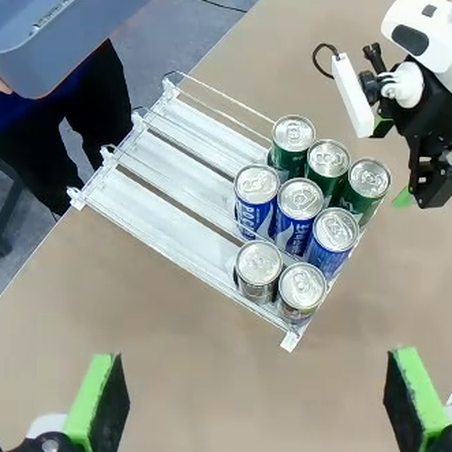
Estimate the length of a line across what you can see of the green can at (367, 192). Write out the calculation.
Actual span ≈ 4.4 cm
Opposite edges: (347, 180), (380, 200)
Span in pixels = √((380 − 347)² + (200 − 180)²) = 39 px
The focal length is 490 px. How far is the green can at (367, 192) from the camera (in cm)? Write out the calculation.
Distance = focal length × actual span / span in pixels = 490 × 4.4 / 39 = 55.3 cm
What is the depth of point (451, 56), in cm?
36.1
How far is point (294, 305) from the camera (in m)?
0.52
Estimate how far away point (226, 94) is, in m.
0.77
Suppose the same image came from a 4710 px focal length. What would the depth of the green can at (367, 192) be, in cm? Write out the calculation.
Distance = focal length × actual span / span in pixels = 4710 × 4.4 / 39 = 531.4 cm
